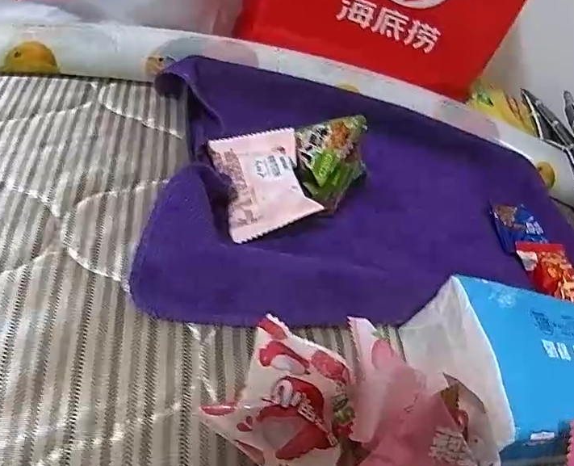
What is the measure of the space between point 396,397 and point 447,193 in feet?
0.844

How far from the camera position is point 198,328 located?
22.8cm

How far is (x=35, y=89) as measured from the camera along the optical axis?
0.338 m

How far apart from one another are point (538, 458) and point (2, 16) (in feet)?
1.526

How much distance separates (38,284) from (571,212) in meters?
0.564

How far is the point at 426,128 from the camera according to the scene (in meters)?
0.430

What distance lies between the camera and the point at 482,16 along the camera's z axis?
1.391ft

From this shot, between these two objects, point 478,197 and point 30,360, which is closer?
point 30,360

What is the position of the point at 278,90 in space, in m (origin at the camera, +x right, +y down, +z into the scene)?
(-0.003, -0.113, 0.384)

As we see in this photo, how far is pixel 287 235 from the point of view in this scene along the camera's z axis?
0.290 meters

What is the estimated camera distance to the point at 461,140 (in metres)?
0.443

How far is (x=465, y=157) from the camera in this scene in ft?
1.469

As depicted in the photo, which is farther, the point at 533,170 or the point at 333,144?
the point at 533,170

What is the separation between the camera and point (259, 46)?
38.4cm

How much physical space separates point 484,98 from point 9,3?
469 millimetres

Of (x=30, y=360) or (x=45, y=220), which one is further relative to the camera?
(x=45, y=220)

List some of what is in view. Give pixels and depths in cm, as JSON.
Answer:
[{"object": "pale pink packet", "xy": [261, 186], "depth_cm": 28.3}]

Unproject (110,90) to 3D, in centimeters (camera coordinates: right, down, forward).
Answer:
(-13.0, -11.8, 36.3)
